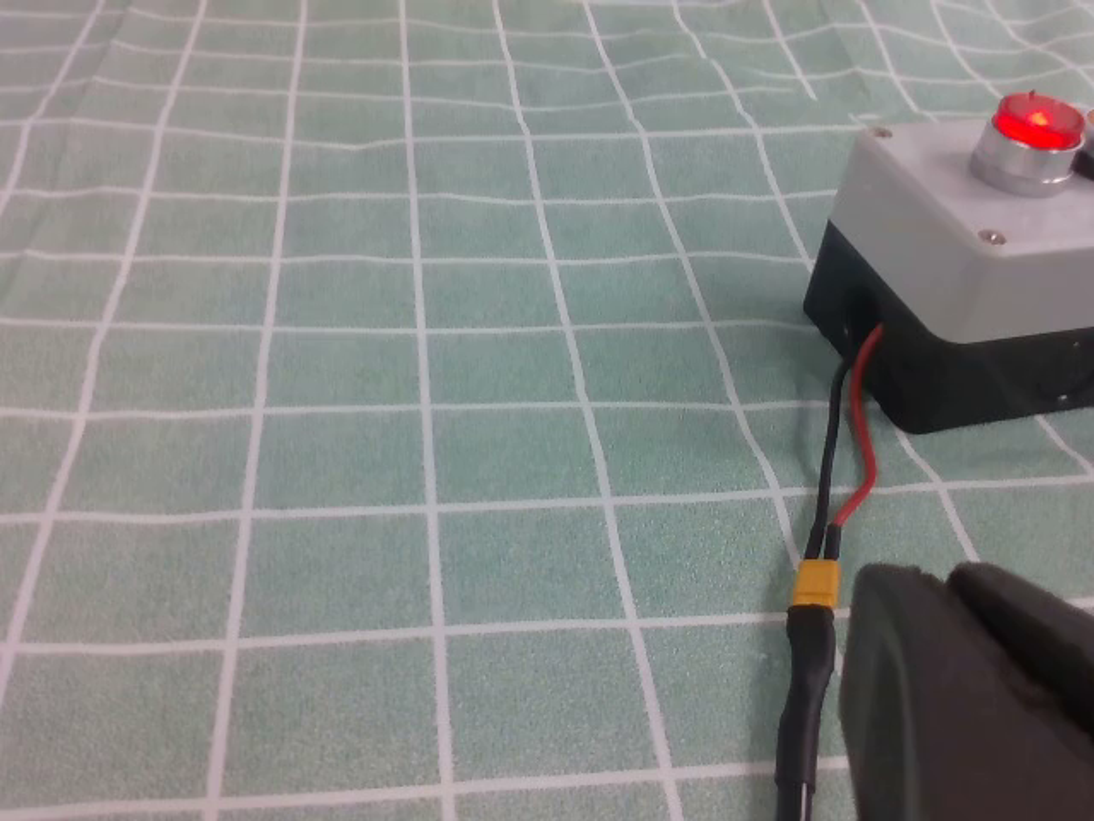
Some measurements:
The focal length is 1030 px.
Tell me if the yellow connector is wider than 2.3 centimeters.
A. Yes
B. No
B. No
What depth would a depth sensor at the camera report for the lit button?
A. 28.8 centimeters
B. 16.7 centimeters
A. 28.8 centimeters
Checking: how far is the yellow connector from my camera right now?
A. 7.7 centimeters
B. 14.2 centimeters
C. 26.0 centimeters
C. 26.0 centimeters
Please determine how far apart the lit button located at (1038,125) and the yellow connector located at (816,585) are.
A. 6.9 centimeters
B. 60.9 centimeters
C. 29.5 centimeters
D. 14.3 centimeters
D. 14.3 centimeters
